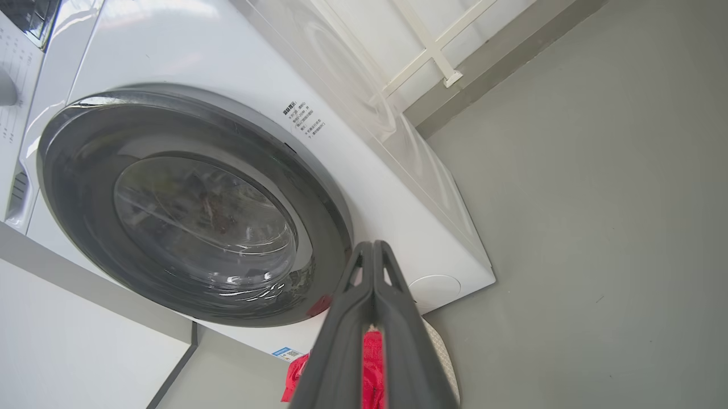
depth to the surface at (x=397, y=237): 16.9 in
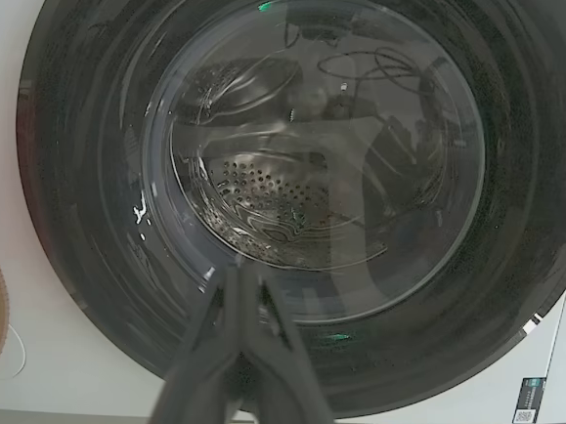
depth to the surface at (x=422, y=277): 16.6 in
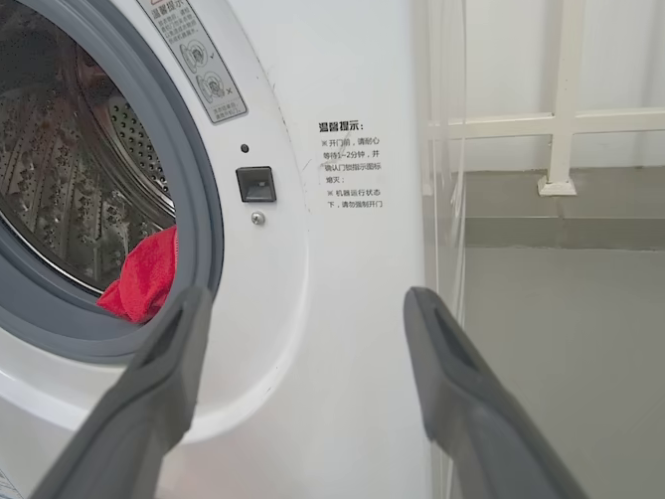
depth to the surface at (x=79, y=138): 24.3 in
